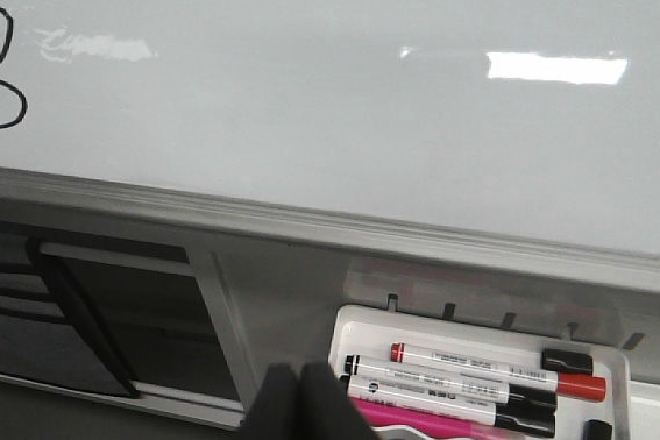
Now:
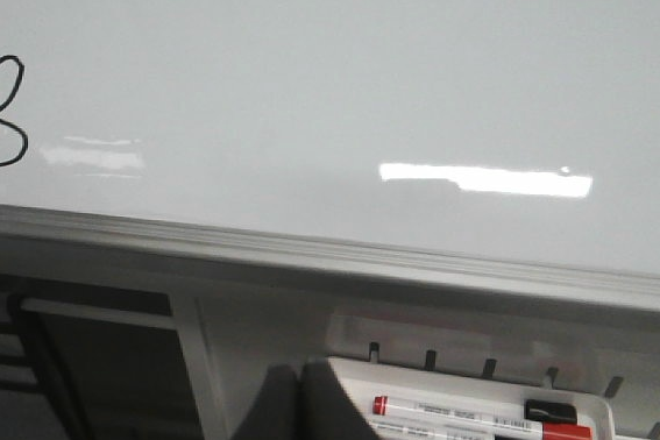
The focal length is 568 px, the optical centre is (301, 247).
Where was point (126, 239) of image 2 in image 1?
[137, 208]
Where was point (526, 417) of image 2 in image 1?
[542, 366]
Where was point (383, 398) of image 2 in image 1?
[400, 346]
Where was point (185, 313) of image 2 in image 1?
[202, 263]
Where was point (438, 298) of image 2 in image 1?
[459, 275]
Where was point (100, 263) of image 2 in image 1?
[113, 227]
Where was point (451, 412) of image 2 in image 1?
[467, 361]
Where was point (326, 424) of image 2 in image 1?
on the gripper
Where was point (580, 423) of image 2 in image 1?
[596, 373]
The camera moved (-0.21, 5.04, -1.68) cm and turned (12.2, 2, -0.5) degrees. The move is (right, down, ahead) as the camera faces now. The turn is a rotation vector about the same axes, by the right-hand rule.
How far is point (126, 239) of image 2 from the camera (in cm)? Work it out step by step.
Match in image 1: (137, 208)
Lens distortion: small
Without the rotation = (137, 208) rotated by (-12.2, -2, 0.5) degrees = (114, 328)
Parallax in y = 328 - 239 = 89 px
Pixels from centre = 328 - 247 = 81 px
Depth = (focal length * move down - pixels from centre * move ahead) / parallax = (568 * 5.04 - 81 * (-1.68)) / 89 = (2862.72 - (-136.08)) / 89 = 2998.8 / 89 = 33.7 cm
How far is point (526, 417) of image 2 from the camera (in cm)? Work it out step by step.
Match in image 1: (542, 366)
Lens distortion: small
Without the rotation = (542, 366) rotated by (-12.2, -2, 0.5) degrees = (533, 500)
Parallax in y = 500 - 417 = 83 px
Pixels from centre = 500 - 247 = 253 px
Depth = (focal length * move down - pixels from centre * move ahead) / parallax = (568 * 5.04 - 253 * (-1.68)) / 83 = (2862.72 - (-425.04)) / 83 = 3287.76 / 83 = 39.6 cm
